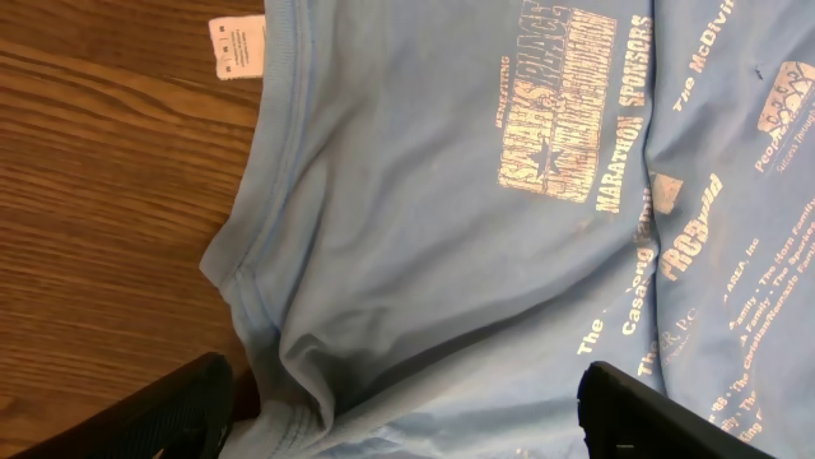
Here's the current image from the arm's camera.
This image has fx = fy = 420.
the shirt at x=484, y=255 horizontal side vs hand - right
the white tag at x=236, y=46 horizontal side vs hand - left
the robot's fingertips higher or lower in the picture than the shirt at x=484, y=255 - lower
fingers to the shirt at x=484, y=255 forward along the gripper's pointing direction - 0.116 metres
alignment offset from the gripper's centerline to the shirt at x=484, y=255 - 0.040 metres to the right, 0.033 metres down
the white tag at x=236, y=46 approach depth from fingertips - 0.132 metres
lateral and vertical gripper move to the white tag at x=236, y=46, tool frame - 0.077 metres to the left, 0.065 metres up
